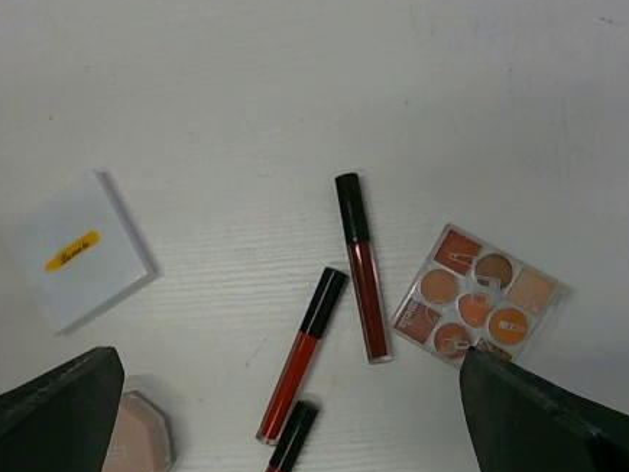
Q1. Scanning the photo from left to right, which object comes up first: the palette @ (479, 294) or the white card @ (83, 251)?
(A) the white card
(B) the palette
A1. A

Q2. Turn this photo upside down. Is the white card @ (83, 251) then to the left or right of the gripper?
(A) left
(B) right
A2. B

